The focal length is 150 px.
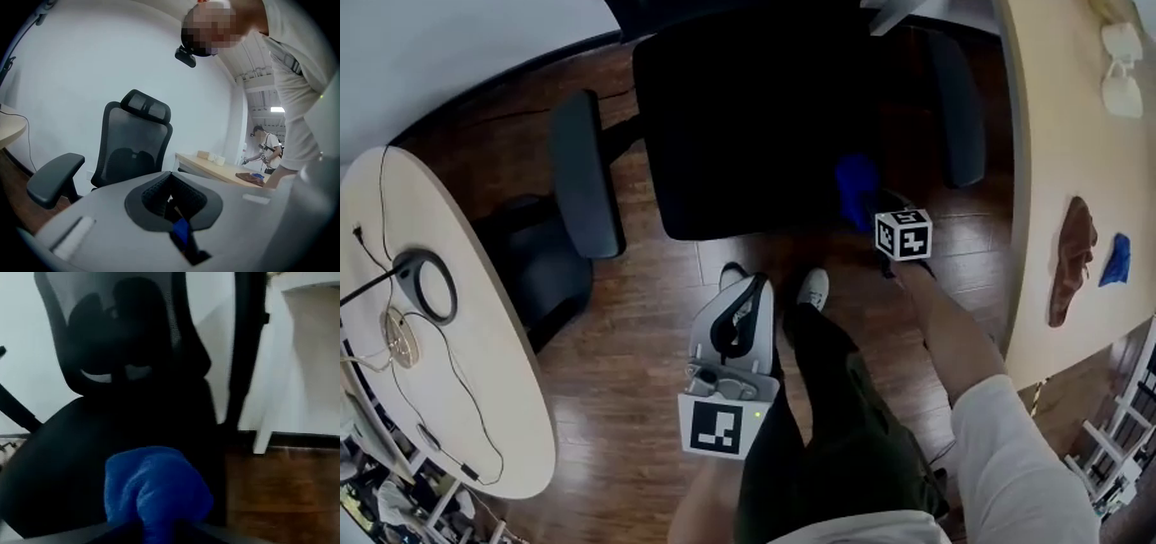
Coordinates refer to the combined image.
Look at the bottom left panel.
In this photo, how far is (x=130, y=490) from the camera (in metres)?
0.097

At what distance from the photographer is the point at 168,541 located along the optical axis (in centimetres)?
7.5

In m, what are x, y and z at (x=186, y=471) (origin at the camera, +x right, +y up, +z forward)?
(0.013, -0.047, 0.104)

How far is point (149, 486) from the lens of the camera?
95mm

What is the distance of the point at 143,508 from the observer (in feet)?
0.282

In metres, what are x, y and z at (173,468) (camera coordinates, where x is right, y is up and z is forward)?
(0.003, -0.044, 0.103)

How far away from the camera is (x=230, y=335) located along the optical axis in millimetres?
471

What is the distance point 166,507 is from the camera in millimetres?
86

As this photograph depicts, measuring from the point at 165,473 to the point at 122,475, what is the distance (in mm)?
35

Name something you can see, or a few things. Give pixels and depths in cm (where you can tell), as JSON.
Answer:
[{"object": "seat", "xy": [93, 456]}, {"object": "blue cloth", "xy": [152, 490], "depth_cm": 9.3}]

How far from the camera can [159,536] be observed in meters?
0.076

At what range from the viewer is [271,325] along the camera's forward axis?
427mm
